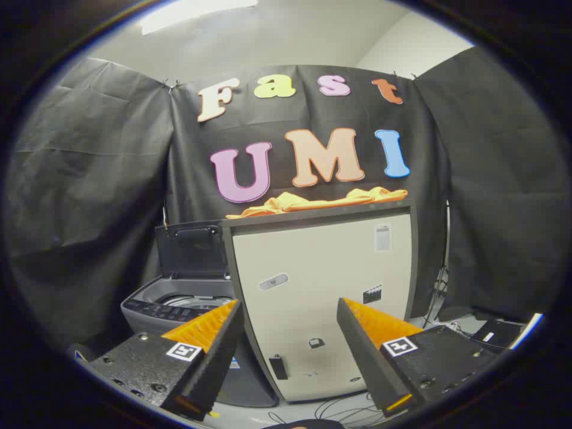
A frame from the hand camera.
Locate the tall pale cabinet with one point.
<325, 298>

Distance of the spot at <456, 202> from the lens? Answer in millimeters.
847

